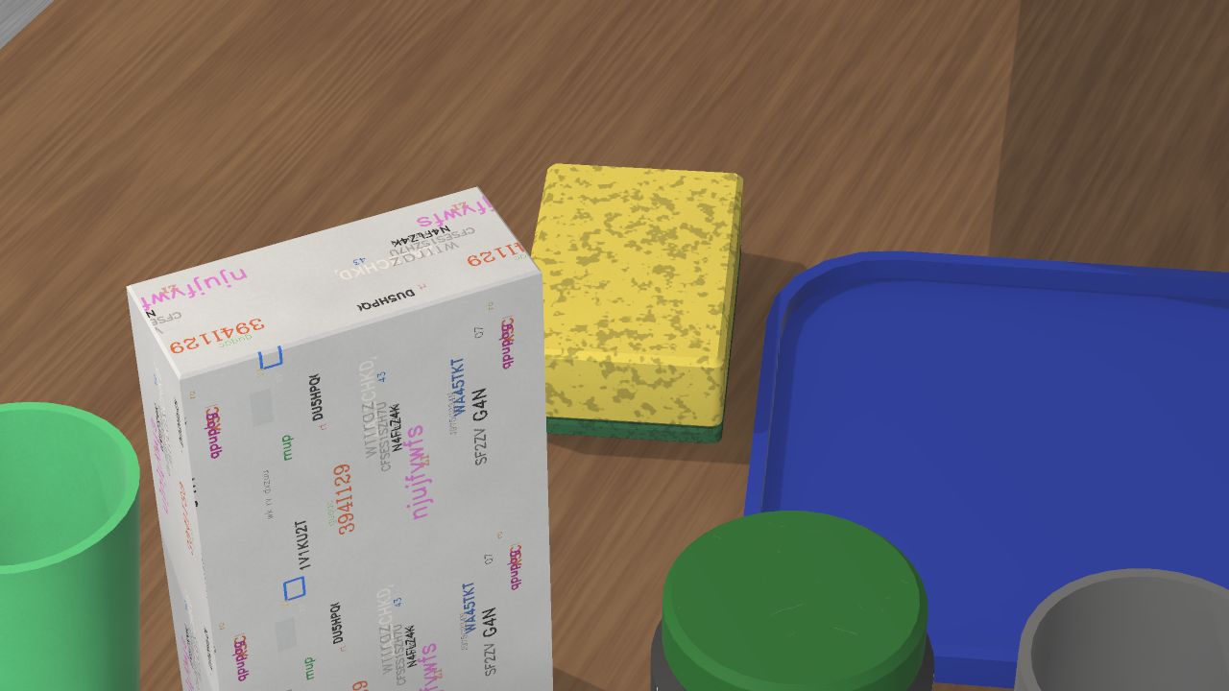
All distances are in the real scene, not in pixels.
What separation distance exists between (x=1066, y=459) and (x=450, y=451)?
241 mm

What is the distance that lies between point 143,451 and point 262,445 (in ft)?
0.688

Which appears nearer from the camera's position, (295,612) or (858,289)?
(295,612)

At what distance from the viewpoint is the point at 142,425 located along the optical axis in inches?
35.97

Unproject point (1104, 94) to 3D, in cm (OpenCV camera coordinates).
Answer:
(17.5, -9.0, 105.0)

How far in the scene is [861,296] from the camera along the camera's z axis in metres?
0.957

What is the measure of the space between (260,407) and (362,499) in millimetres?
45

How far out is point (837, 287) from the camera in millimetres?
961

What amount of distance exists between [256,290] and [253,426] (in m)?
0.033

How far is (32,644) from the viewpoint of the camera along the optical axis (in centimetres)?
75.2

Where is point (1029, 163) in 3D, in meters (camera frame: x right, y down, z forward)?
(0.144, -0.063, 1.018)

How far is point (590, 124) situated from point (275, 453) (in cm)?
35.4

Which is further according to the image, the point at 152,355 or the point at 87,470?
the point at 87,470

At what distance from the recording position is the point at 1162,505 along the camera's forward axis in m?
0.879

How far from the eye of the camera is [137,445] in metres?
0.906

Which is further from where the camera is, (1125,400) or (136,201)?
(136,201)

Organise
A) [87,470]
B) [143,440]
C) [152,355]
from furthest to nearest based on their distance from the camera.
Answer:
[143,440], [87,470], [152,355]

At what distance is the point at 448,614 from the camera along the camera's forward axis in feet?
2.517

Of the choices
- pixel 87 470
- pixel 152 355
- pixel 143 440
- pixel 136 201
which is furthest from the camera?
pixel 136 201

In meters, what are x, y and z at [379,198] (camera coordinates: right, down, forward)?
(-0.080, -0.050, 1.004)

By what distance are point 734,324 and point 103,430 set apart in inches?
9.85

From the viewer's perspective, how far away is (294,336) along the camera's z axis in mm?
691

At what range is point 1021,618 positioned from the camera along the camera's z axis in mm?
842
